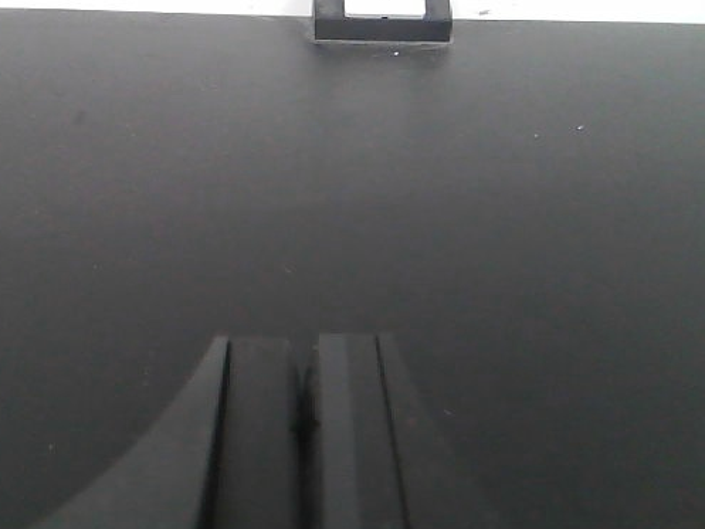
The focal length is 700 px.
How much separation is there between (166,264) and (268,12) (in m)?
0.497

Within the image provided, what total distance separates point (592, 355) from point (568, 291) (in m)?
0.051

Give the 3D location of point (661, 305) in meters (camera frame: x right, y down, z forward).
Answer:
(0.165, 0.021, 0.396)

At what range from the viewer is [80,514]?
0.245 ft

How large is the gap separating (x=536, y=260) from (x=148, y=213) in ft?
0.782

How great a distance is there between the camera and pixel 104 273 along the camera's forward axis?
38.2 cm

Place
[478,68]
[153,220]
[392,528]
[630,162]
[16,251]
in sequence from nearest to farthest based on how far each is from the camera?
[392,528] < [16,251] < [153,220] < [630,162] < [478,68]

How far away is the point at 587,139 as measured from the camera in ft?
1.855

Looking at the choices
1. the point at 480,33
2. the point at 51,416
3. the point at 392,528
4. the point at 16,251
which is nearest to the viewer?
the point at 392,528

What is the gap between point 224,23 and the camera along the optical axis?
75.9 cm

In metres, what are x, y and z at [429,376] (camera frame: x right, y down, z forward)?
(0.035, 0.052, 0.337)

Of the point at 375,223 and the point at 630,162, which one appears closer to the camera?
the point at 375,223

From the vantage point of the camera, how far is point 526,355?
0.355 m

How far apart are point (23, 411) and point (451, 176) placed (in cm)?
31.7

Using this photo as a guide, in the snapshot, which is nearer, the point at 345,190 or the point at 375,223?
the point at 375,223

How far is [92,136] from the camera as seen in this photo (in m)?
0.516

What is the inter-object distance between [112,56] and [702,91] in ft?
1.824

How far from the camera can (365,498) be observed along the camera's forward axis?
8.2 cm

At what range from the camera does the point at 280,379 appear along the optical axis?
103mm

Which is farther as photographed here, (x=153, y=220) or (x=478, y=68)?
(x=478, y=68)

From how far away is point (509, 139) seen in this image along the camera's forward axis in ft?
1.825

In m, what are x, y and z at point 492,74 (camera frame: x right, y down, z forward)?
(0.134, -0.182, 0.673)

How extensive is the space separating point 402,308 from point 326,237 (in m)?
0.075
